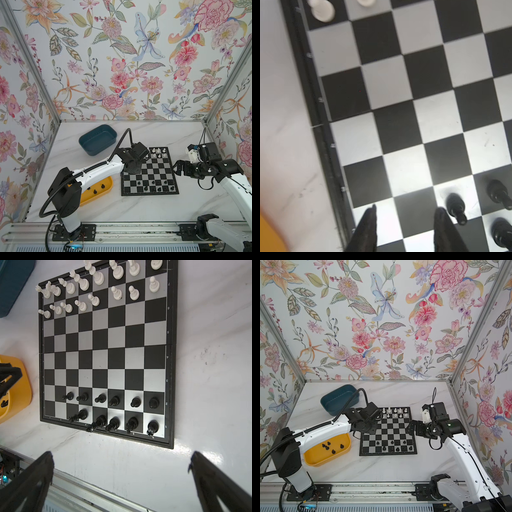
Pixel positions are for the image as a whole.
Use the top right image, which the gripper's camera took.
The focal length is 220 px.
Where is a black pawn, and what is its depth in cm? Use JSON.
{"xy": [455, 206], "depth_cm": 18.4}
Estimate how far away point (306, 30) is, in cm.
17.9
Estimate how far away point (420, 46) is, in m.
0.184
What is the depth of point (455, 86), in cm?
18.7
